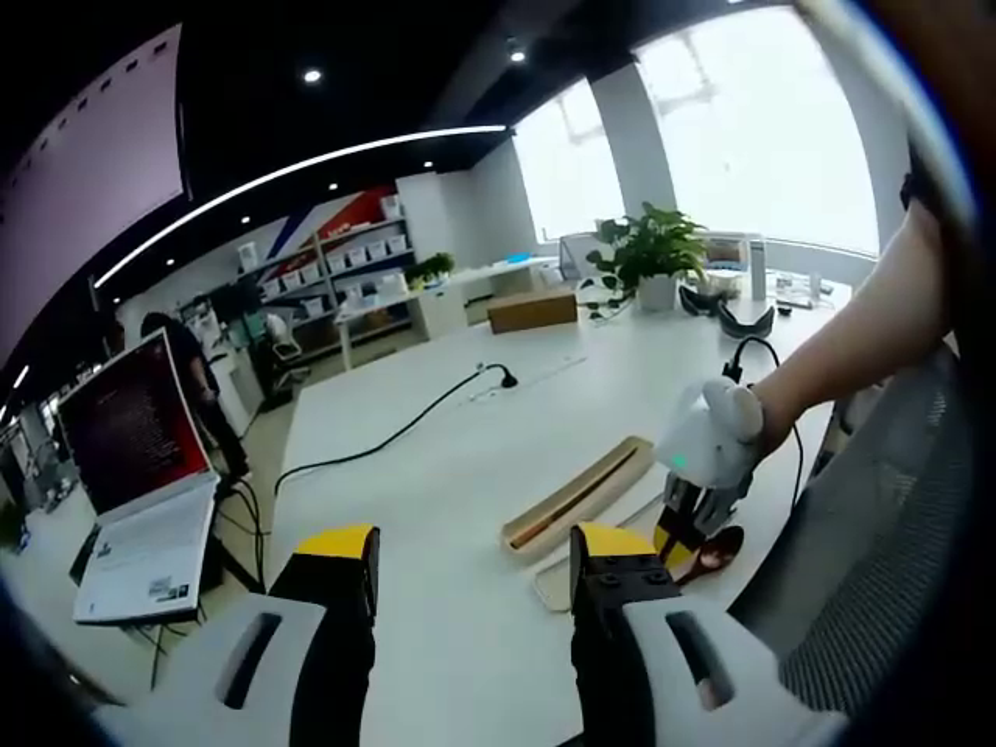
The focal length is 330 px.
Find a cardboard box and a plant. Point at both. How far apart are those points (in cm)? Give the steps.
Cardboard box: at (531, 310), depth ≈ 108.3 cm
Plant: at (655, 245), depth ≈ 91.5 cm
Difference across the image ≈ 45.4 cm
Depth difference = 108.3 − 91.5 = 16.8 cm
Straight-line distance = √(difference across the image² + depth difference²) = √(45.4² + 16.8²) = 48.4 cm
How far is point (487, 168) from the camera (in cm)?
511.6
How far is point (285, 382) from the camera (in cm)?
429.9
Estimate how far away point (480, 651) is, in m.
0.227
